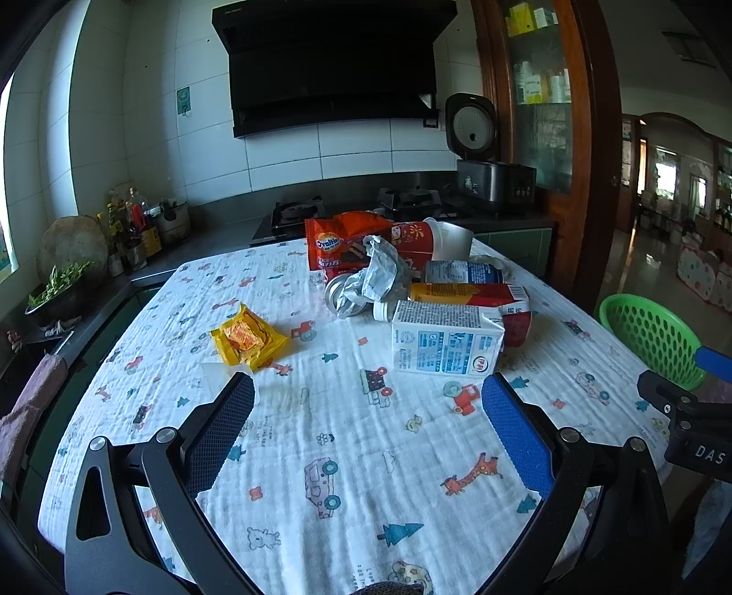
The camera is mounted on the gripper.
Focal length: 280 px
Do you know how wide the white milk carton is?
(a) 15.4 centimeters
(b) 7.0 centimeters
b
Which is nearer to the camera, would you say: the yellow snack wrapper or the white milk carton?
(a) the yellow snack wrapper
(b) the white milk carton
b
